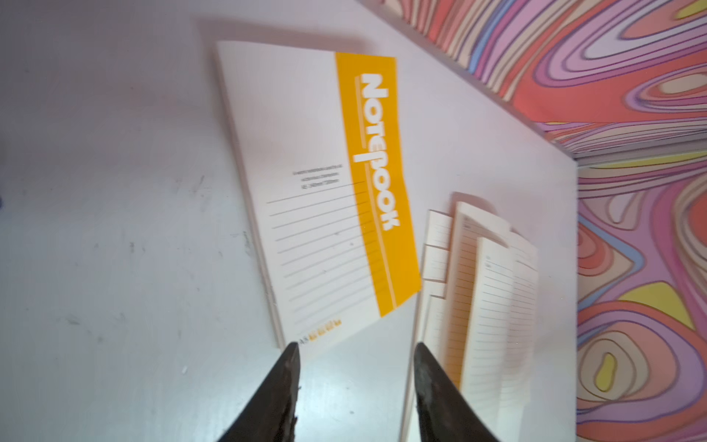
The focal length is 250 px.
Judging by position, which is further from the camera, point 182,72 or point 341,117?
point 341,117

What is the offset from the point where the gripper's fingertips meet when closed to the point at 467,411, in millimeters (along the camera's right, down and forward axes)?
(29, -4, -32)

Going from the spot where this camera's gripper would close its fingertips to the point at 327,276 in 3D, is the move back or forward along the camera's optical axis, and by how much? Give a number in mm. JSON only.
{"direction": "forward", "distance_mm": 108}

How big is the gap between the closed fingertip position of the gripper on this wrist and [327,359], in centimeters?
12.6

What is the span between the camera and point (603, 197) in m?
0.652

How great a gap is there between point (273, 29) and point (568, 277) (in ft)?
2.441

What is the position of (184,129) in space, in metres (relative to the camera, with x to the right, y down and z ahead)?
(-0.103, -0.050, 0.149)

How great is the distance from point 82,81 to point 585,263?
0.955 metres

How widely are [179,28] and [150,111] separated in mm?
52

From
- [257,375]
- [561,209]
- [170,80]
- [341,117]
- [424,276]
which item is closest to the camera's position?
[170,80]

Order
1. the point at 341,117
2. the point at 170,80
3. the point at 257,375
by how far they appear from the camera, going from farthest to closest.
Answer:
the point at 341,117
the point at 257,375
the point at 170,80

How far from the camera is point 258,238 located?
0.173 meters

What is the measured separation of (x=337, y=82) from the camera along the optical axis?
19.8 cm

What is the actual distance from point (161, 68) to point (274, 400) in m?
0.174

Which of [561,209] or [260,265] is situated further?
[561,209]

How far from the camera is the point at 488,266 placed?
27.7 cm

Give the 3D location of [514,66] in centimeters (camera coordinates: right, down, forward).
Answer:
(23.5, -20.8, 36.3)

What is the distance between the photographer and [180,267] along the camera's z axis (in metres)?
0.147

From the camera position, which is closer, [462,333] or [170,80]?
[170,80]

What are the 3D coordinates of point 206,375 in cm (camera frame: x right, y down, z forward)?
(-9.3, 9.2, 15.3)

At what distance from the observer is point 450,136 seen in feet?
1.023

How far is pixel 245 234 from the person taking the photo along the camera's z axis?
0.552 ft

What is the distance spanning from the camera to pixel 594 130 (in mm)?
549

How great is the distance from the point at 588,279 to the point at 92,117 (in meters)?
0.952

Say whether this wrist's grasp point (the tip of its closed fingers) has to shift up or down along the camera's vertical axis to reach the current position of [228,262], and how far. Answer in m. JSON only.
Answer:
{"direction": "up", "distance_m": 0.023}

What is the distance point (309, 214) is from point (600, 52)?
44.3 centimetres

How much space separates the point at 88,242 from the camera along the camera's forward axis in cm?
12.5
